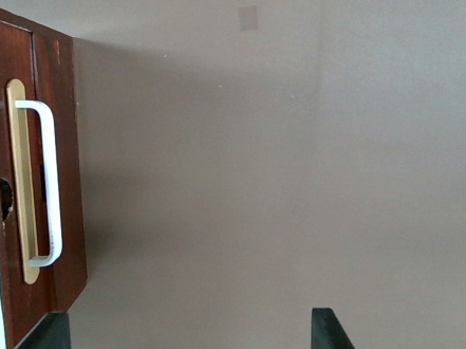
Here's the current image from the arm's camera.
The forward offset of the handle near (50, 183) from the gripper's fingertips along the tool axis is 26cm.
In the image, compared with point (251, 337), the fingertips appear higher.
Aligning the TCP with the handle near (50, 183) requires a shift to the left.
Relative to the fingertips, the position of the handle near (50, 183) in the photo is higher.
